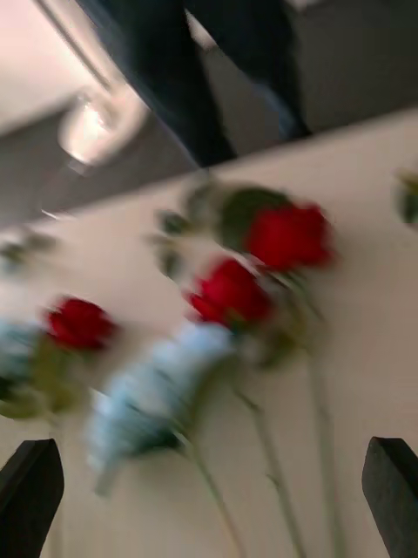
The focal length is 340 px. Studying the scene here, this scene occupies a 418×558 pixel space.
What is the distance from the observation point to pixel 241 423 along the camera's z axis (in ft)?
1.13

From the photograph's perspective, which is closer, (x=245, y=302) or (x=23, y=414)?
(x=245, y=302)

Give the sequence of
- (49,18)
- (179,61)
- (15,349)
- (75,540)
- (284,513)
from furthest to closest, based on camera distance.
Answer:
(49,18), (179,61), (15,349), (75,540), (284,513)

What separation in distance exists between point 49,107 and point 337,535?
2556mm

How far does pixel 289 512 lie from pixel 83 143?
1.94 m

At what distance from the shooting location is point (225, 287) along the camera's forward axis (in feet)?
1.08

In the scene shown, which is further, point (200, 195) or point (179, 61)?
point (179, 61)

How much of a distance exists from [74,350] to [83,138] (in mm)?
1742

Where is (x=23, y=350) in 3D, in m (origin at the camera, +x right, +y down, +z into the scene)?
(-0.228, 0.089, 0.430)

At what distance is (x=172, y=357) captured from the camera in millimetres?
304

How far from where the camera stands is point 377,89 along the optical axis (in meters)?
1.22

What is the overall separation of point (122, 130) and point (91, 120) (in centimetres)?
26.5

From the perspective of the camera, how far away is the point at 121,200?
53.6 centimetres

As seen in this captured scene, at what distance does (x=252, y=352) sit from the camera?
36.5 cm

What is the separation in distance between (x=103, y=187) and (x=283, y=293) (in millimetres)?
1550

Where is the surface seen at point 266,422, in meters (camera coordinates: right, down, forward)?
(0.061, 0.139, 0.335)

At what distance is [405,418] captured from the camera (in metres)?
0.29

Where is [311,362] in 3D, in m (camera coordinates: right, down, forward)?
(0.105, 0.081, 0.338)

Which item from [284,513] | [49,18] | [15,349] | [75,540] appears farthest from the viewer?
[49,18]

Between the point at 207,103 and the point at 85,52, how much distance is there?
53.60 inches

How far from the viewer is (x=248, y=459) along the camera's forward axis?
329mm

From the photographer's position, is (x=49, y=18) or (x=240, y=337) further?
(x=49, y=18)

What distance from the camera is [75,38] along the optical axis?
171.6 cm
